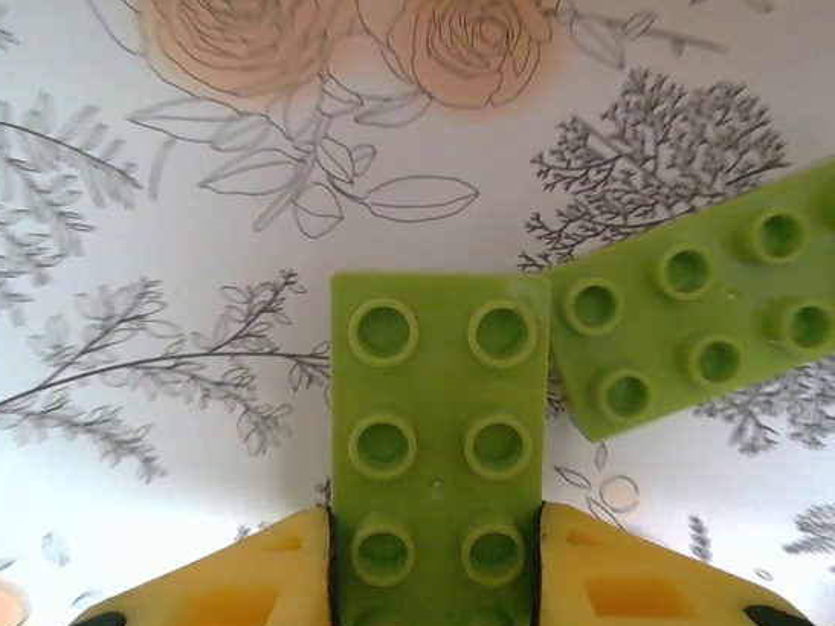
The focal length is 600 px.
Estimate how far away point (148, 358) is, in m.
0.11
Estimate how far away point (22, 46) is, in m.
0.11
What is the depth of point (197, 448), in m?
0.11
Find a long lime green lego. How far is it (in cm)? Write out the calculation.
Pixel: (702, 307)
Edges: (702, 211), (765, 380)
Apparent span = sqrt((765 - 702)^2 + (380 - 211)^2) = 180 px
Physical span ≈ 3.1 cm
Depth = focal length * physical span / apparent span = 600 * 3.1 / 180 = 10.3 cm
